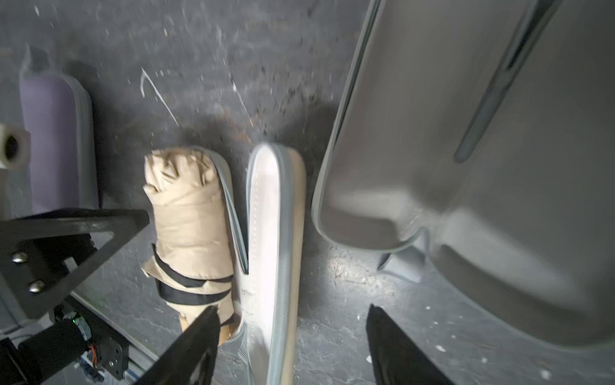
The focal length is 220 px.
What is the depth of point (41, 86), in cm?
23.1
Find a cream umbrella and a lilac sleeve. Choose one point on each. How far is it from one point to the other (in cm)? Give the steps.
Cream umbrella: at (189, 219), depth: about 17.5 cm
Lilac sleeve: at (56, 142), depth: about 23.8 cm
Offset across the image: about 19.4 cm
Depth offset = 23.8 - 17.5 = 6.3 cm
Total distance = sqrt(offset across the image^2 + depth offset^2) = sqrt(19.4^2 + 6.3^2) = 20.4 cm
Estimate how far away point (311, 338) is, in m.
0.207
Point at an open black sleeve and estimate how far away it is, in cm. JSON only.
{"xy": [465, 166], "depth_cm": 14.3}
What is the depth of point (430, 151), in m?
0.148
